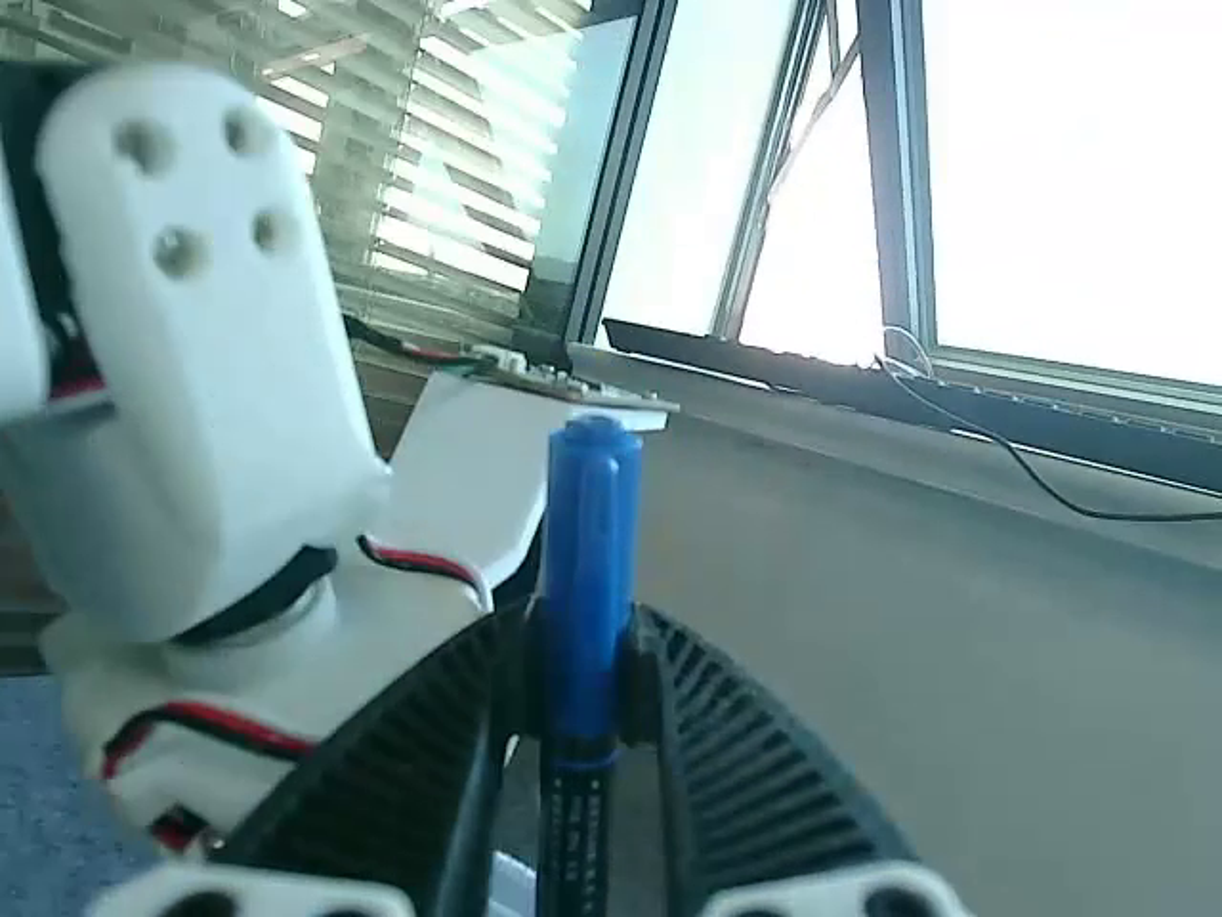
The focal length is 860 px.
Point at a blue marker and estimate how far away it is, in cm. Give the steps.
Pixel: (596, 453)
Edge pixels: (542, 664), (618, 670)
Span in the image = sqrt((618 - 542)^2 + (670 - 664)^2) = 76 px
Real span ≈ 1.1 cm
Distance from the camera = focal length * real span / span in the image = 860 * 1.1 / 76 = 12.4 cm
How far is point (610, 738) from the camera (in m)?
0.126
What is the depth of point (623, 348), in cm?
70.7
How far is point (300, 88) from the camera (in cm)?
63.9
